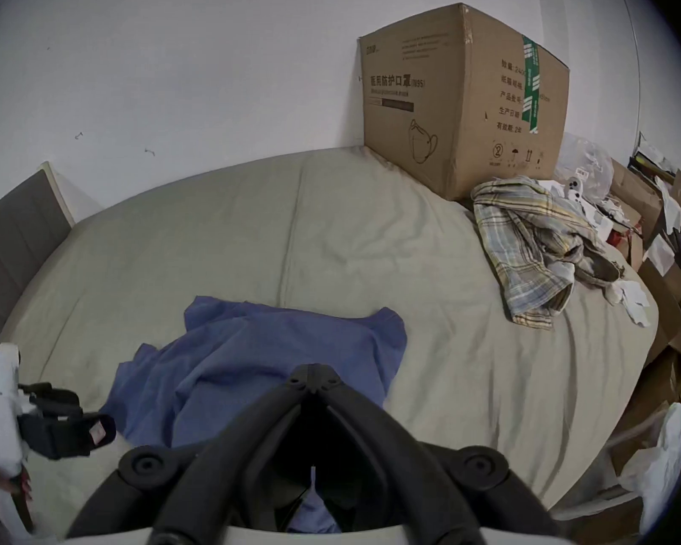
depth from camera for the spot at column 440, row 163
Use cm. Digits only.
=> 55.2
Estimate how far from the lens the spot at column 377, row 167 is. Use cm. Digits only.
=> 73.0
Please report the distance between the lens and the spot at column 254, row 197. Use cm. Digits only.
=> 58.4
